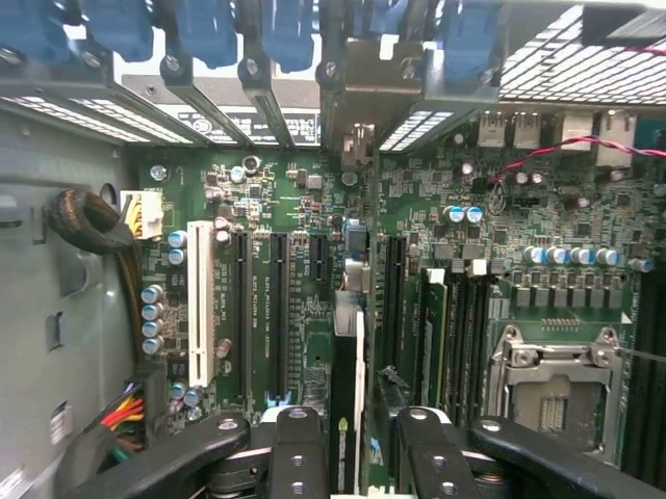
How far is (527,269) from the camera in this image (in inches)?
8.82

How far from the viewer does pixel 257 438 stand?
0.098 m

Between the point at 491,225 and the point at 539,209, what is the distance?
0.028 m

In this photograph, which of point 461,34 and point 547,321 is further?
point 547,321

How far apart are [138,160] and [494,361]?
8.61 inches

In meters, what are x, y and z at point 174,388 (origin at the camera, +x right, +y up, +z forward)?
(-0.085, -0.072, 0.218)

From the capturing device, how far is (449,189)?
0.218 meters

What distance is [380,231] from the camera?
220 mm

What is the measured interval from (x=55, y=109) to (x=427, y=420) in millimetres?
149

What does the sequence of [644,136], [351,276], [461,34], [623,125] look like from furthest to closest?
[644,136] > [623,125] > [351,276] > [461,34]

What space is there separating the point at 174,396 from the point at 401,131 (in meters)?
0.178

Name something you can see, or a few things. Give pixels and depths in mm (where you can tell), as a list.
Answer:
- gpu (360, 359)
- processor socket (558, 400): 231 mm

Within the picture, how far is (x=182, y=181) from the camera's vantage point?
214 mm

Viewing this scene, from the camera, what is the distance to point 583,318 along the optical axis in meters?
0.228

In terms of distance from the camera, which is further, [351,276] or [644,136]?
[644,136]

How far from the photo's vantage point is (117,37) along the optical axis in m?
0.094

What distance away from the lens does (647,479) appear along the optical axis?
237mm

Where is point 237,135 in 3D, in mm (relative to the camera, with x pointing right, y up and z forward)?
(-43, 55, 188)
